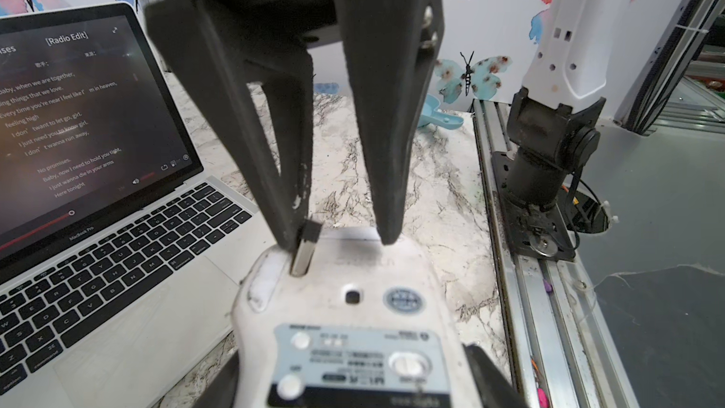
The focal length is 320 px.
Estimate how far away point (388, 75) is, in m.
0.072
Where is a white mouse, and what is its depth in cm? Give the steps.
Pixel: (354, 334)
Edge pixels: (236, 343), (460, 343)
Size in pixels = 460 - 236 = 224 px
Physical size ≈ 5.5 cm
Depth = focal length * physical size / size in pixels = 320 * 5.5 / 224 = 7.9 cm
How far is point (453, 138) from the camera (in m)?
0.572
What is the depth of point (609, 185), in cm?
48.6
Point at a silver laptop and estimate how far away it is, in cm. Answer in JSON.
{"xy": [42, 284], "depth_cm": 31.1}
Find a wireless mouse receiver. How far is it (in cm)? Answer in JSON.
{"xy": [305, 251], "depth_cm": 10.0}
